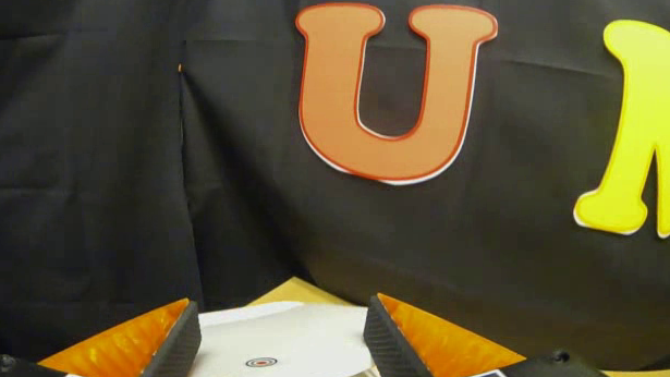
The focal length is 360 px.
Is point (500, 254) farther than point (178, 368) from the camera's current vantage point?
Yes

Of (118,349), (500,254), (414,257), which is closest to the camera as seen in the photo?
(118,349)

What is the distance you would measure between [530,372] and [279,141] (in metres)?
0.53

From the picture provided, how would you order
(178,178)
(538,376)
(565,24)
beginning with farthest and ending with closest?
(178,178)
(565,24)
(538,376)

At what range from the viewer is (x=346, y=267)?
557 mm

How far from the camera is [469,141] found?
16.46 inches

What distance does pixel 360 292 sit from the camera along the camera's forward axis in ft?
1.87

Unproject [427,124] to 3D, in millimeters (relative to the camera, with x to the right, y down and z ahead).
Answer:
(123, -92, 440)

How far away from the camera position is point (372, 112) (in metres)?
0.47

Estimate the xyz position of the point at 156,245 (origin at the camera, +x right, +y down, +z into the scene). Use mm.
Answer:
(-398, 155, 704)

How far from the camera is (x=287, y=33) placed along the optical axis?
1.690ft

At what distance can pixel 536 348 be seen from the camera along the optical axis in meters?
0.43

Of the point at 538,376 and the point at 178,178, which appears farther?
the point at 178,178

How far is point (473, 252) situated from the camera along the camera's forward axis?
1.447ft

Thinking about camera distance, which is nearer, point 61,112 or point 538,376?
point 538,376

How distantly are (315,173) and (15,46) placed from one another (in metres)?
0.64

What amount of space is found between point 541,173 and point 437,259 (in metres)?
0.20

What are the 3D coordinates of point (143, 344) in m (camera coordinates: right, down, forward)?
(-0.066, 0.066, 0.100)

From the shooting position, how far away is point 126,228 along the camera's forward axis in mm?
654

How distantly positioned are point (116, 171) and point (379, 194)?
1.698 ft

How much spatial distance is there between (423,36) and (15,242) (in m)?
0.90

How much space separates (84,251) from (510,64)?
2.847 ft

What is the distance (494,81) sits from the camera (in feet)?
1.27
